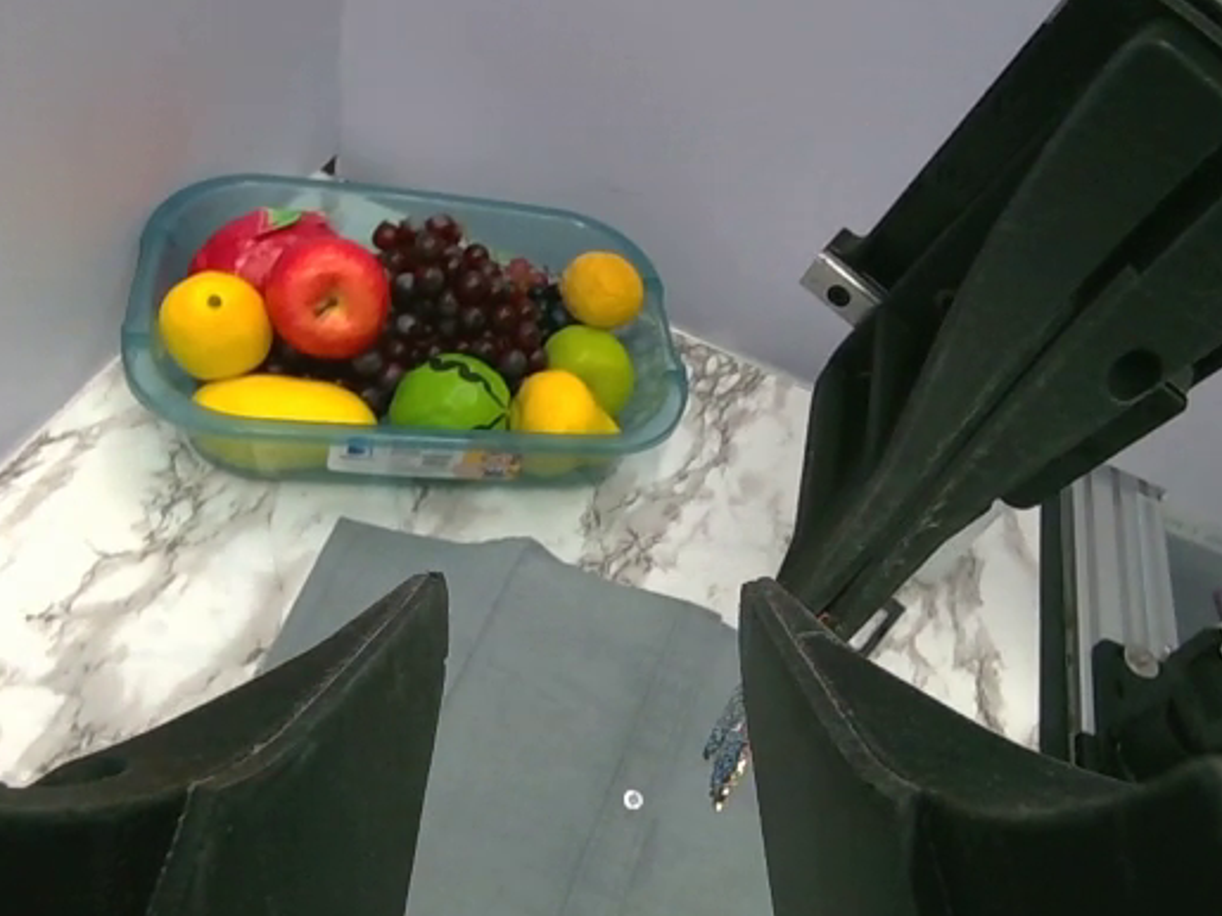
est. length of the fruit tub = 371 millimeters.
the fruit tub camera range = 579 millimeters.
viewer distance to the garment = 505 millimeters.
